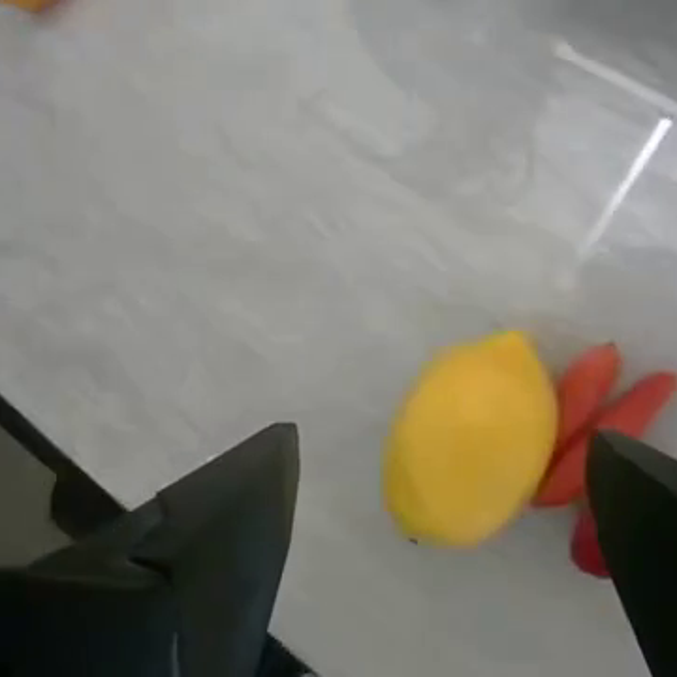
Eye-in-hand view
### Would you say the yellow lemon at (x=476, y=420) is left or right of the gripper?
Right.

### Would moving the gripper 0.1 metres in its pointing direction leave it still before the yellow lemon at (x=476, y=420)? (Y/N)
N

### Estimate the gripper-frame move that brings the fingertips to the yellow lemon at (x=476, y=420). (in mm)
It's 13 millimetres right, 24 millimetres down and 56 millimetres forward.

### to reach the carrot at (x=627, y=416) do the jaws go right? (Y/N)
Y

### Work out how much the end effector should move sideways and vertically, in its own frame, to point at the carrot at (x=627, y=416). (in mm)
In the end effector's frame, pointing the fingers straight at the carrot at (x=627, y=416) calls for a shift of 64 millimetres right and 33 millimetres down.

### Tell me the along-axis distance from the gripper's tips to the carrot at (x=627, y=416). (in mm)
Roughly 76 millimetres ahead of the tips.

